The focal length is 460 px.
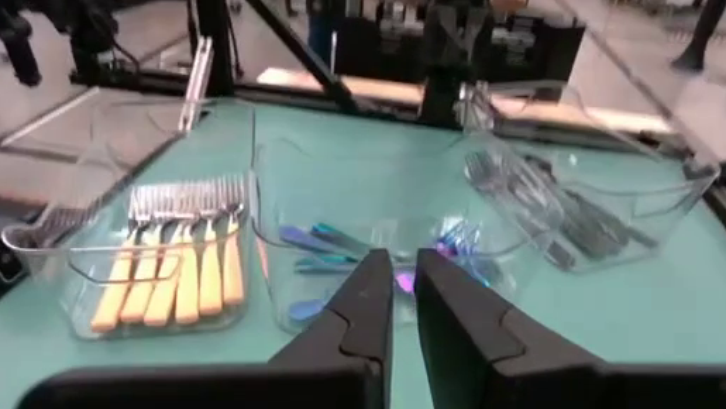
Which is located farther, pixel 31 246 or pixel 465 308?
pixel 31 246

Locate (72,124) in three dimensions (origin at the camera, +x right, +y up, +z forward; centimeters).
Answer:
(-139.9, 38.3, 217.1)

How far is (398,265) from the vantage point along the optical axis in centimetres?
45.7

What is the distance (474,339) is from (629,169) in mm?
691

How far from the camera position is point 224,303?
1.306 ft

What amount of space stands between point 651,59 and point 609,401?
179.58 inches

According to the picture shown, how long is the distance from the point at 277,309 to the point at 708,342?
39.1 centimetres

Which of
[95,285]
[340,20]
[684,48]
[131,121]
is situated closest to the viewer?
[95,285]

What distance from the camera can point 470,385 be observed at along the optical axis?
0.224 ft

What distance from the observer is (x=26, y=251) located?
39.4cm

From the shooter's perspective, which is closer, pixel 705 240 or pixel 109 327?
pixel 109 327

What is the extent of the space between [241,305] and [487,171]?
37.3cm

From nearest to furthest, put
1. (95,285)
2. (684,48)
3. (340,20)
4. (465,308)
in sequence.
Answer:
(465,308)
(95,285)
(340,20)
(684,48)

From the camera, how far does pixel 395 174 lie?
0.611 meters

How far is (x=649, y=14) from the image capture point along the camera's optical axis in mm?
4534

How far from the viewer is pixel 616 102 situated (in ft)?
9.694

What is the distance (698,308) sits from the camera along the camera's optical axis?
446 mm

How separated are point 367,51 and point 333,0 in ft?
0.981

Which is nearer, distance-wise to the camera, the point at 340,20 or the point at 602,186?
the point at 602,186

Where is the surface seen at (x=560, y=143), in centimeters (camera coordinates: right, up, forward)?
(30.2, 9.4, 70.1)

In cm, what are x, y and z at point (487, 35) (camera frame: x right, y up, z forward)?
(12.6, 17.1, 46.5)

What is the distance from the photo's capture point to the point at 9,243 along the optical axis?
386 mm

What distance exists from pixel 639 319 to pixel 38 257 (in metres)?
0.567
